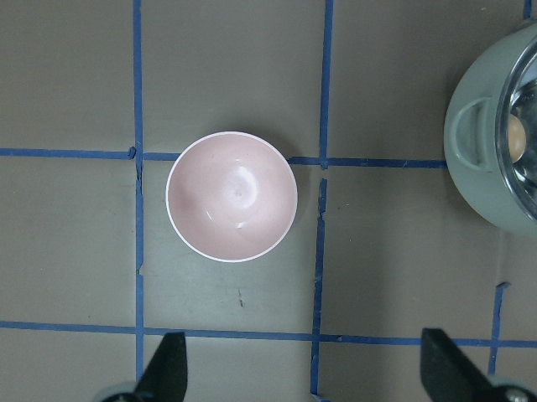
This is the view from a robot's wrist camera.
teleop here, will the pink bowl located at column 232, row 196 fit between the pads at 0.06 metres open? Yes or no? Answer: no
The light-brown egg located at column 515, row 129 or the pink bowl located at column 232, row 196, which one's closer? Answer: the light-brown egg
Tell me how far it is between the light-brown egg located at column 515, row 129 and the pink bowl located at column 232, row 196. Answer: around 33.4 centimetres
